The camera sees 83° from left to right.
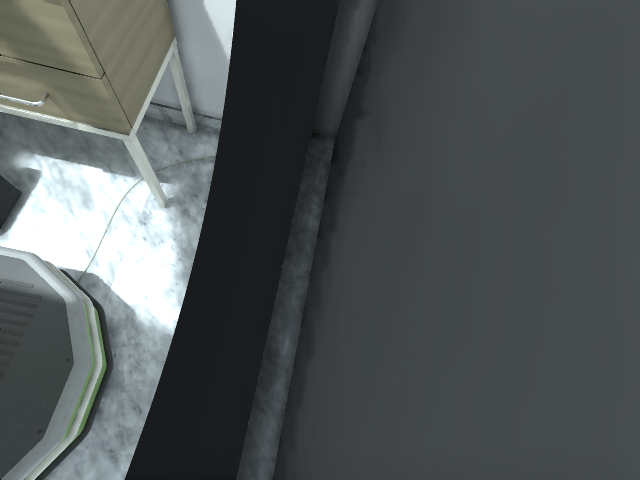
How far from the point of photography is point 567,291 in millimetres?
123

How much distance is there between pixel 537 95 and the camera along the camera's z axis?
0.163m

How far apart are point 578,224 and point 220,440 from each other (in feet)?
0.422

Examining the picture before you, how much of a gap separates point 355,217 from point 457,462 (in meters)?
0.439

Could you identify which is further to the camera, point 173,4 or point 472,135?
point 173,4

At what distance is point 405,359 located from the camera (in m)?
0.250

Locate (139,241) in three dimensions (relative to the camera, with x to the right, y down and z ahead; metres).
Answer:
(-0.604, 0.005, 1.211)

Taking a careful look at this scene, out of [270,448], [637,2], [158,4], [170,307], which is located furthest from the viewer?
[170,307]

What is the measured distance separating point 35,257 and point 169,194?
0.472 meters

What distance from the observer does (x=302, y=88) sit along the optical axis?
3.40 inches

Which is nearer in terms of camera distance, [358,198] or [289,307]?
[358,198]

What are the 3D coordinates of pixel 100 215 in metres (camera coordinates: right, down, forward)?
(-0.742, -0.083, 1.223)

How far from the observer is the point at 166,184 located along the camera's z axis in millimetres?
1302

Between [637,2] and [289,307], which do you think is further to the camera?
[289,307]

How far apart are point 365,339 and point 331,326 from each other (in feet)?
0.742

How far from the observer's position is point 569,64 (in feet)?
0.480

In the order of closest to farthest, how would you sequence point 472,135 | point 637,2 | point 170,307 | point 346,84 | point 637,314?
1. point 637,314
2. point 637,2
3. point 472,135
4. point 170,307
5. point 346,84

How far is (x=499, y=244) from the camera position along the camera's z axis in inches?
6.61

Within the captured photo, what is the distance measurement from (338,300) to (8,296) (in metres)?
0.816

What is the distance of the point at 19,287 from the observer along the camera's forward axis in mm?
864

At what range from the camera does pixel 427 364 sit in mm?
215

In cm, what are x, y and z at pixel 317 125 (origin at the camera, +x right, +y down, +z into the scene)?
(-1.0, -45.7, 144.3)

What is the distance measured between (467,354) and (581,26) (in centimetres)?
14.7
